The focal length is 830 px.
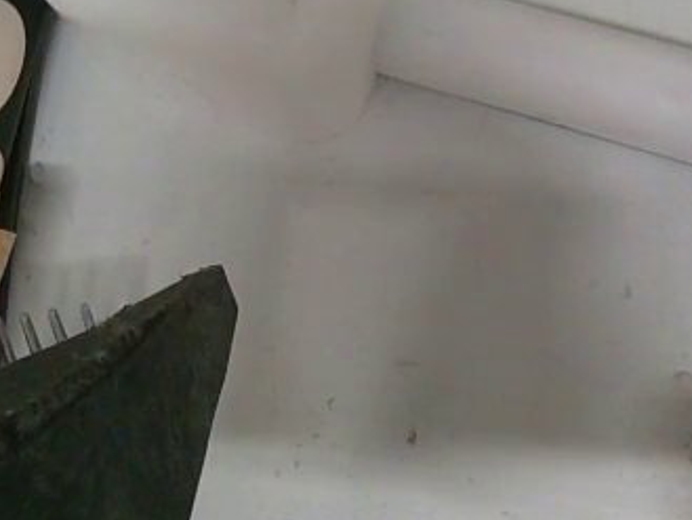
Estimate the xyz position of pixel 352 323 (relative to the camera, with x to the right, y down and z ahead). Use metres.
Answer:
(0.002, 0.014, 0.190)

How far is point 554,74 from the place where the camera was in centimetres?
18.1

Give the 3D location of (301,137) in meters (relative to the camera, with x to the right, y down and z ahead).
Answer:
(-0.010, -0.030, 0.200)

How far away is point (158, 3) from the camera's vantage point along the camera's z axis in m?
0.173

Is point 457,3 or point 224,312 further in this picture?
point 457,3

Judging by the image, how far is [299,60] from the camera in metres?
0.171

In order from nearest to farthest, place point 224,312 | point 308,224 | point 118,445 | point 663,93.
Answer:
point 118,445 < point 224,312 < point 663,93 < point 308,224

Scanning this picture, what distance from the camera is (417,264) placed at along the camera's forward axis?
0.190 m

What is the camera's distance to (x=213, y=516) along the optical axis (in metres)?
0.187

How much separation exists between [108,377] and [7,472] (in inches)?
0.86

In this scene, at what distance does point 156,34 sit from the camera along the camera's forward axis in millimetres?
178

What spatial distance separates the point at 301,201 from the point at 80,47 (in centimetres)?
7.4

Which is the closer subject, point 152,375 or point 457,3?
point 152,375

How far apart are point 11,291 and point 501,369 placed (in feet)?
0.383

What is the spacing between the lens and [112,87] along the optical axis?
0.214 meters

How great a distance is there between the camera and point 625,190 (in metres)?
0.185

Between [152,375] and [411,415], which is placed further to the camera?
[411,415]

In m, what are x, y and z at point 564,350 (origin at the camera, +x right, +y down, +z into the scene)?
(0.048, 0.020, 0.180)

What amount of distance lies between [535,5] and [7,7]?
131 millimetres

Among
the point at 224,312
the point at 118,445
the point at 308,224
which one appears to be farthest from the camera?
the point at 308,224

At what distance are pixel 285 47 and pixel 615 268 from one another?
0.286ft

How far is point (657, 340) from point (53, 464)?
13.2 cm

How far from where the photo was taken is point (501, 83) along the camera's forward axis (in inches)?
7.31
